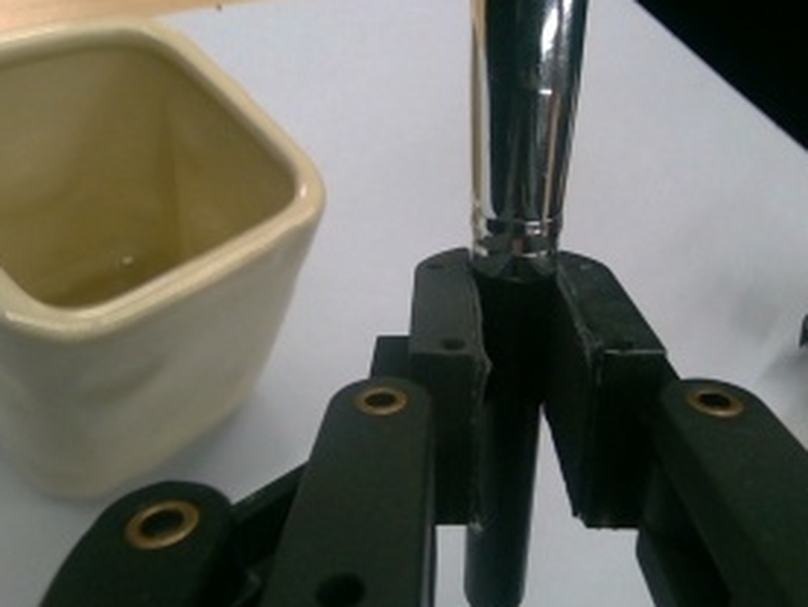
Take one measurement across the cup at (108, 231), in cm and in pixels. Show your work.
True size ≈ 12.3 cm
Edge pixels: (15, 36), (204, 431)
Apparent size = √((204 - 15)² + (431 - 36)²) = 438 px
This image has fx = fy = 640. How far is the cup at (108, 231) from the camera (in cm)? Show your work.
Depth = focal length · true size / apparent size = 640 · 12.3 / 438 = 18.0 cm
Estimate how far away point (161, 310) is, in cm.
12.9
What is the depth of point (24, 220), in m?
0.190
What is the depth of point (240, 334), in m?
0.172
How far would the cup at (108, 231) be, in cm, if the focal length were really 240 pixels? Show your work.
Depth = focal length · true size / apparent size = 240 · 12.3 / 438 = 6.7 cm
